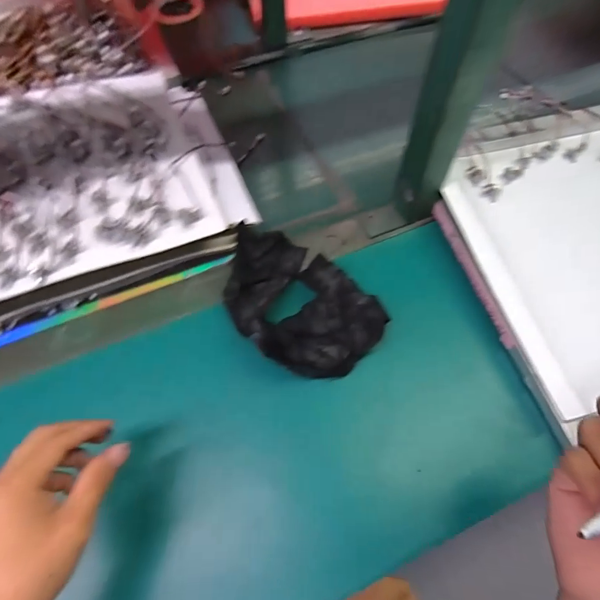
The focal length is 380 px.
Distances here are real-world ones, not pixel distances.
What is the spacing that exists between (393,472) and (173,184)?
39.2cm

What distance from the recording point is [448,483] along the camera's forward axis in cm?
37.7

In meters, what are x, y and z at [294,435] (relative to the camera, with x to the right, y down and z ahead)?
(-0.006, 0.151, 0.427)

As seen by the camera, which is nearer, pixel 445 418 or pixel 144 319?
pixel 445 418

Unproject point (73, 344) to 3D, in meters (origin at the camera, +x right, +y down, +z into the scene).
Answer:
(-0.251, 0.049, 0.426)

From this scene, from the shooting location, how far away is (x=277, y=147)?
70.3cm

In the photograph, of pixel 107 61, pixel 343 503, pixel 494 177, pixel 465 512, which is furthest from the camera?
pixel 107 61

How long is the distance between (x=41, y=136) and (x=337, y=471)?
52.9 cm

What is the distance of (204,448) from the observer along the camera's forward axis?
1.320 ft

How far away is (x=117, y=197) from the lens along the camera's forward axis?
1.374ft

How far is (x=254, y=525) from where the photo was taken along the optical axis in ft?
1.27

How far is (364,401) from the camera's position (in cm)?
43.3

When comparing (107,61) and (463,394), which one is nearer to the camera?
(463,394)

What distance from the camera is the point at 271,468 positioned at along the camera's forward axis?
412 millimetres

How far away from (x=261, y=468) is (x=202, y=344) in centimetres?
14.8

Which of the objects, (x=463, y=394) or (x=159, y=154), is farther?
(x=159, y=154)

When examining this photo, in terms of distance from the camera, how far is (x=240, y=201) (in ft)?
1.54

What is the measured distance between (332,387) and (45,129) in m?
0.48

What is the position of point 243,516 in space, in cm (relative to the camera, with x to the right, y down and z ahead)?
(-5.7, 21.9, 38.9)

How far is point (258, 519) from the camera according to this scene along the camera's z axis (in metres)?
0.39

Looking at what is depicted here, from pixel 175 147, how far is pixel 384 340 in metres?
0.34

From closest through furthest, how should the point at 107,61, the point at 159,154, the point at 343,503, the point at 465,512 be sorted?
the point at 465,512
the point at 343,503
the point at 159,154
the point at 107,61

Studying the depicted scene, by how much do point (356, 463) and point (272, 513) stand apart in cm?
10.1
